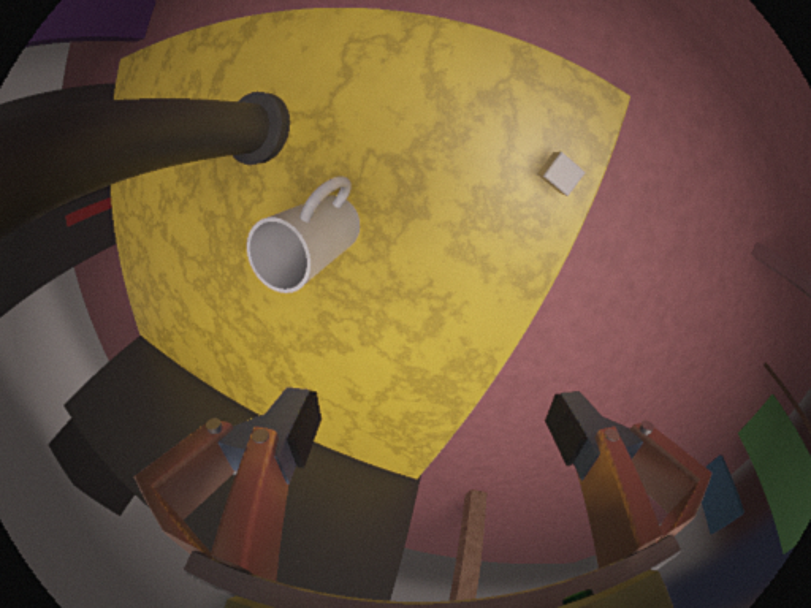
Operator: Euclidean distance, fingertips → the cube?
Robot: 230 millimetres
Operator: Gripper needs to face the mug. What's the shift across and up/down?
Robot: Left: 86 millimetres / up: 33 millimetres
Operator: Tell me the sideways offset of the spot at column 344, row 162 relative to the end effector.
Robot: Left: 81 millimetres
